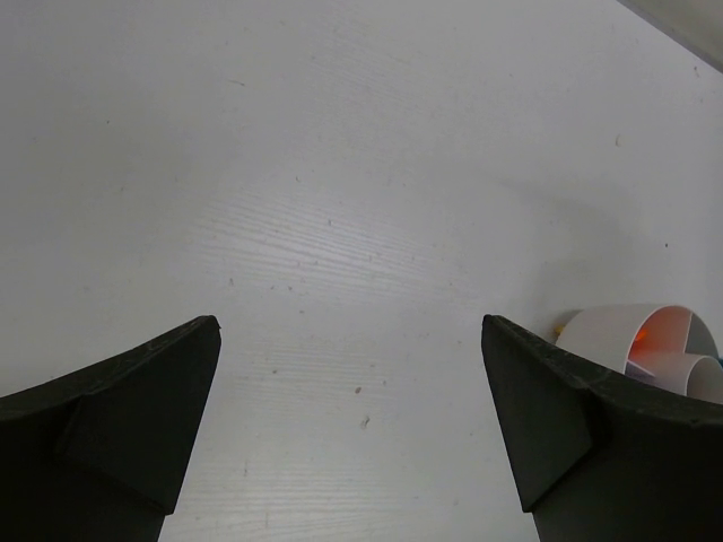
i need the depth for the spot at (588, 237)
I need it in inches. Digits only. 19.2
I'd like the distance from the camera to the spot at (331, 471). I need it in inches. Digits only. 13.5
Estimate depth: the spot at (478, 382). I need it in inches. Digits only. 16.1
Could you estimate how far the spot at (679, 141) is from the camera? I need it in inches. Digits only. 22.9
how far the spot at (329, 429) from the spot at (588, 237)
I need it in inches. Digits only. 13.8
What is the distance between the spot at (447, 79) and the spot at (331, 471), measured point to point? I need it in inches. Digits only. 14.2
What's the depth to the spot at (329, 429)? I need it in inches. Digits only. 13.5
